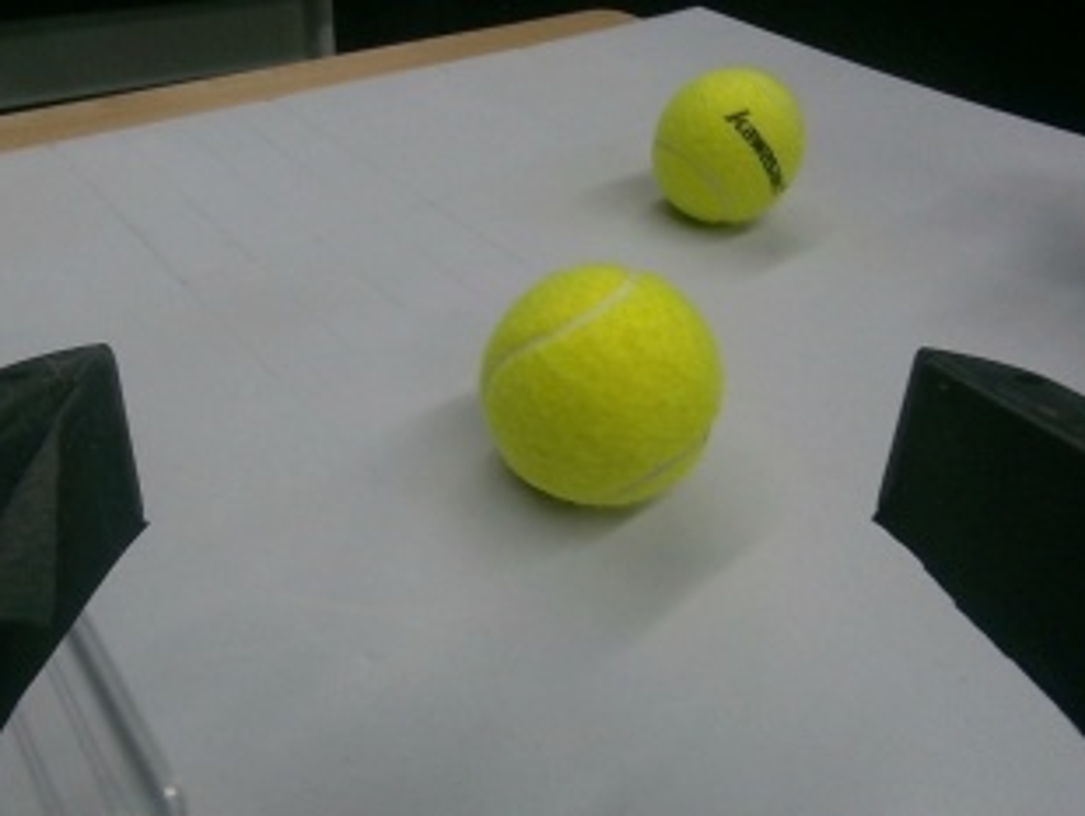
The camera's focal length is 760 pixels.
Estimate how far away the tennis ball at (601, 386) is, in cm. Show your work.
Actual span ≈ 6.4 cm
Edges: (481, 386), (722, 386)
Span in pixels = 722 − 481 = 241 px
Distance = focal length × actual span / span in pixels = 760 × 6.4 / 241 = 20.2 cm
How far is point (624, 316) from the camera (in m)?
0.188
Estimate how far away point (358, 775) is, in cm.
16.0
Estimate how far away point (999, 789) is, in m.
0.167
